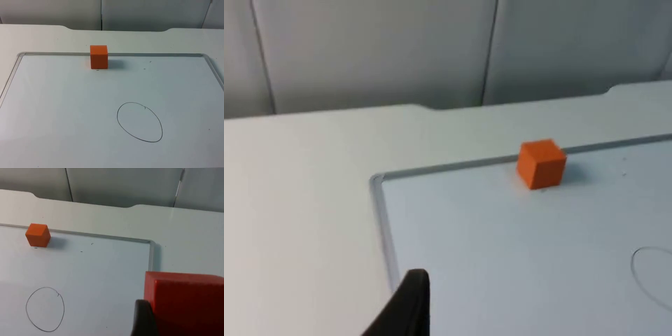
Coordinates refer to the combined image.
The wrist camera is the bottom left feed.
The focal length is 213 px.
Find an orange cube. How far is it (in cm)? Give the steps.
Position in the image: (38, 235)
Opposite edges: (25, 234), (50, 236)
Span in the image = sqrt((50 - 25)^2 + (236 - 234)^2) = 25 px
Actual span: about 7.3 cm
Distance = focal length * actual span / span in the image = 213 * 7.3 / 25 = 62.2 cm
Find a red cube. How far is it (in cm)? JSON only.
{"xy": [185, 297], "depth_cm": 10.5}
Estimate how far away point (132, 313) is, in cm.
51.6
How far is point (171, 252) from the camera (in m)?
0.639
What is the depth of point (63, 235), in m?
0.681
